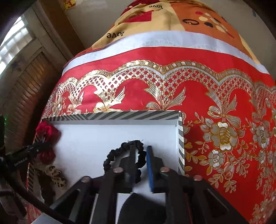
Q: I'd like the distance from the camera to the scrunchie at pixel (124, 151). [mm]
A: 145mm.
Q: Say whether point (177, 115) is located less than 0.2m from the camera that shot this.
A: Yes.
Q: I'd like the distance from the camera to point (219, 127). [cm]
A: 12.8cm.
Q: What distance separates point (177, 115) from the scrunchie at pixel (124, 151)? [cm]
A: 8.6cm.
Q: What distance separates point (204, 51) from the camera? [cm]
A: 14.7cm.
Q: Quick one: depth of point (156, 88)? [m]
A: 0.171m.
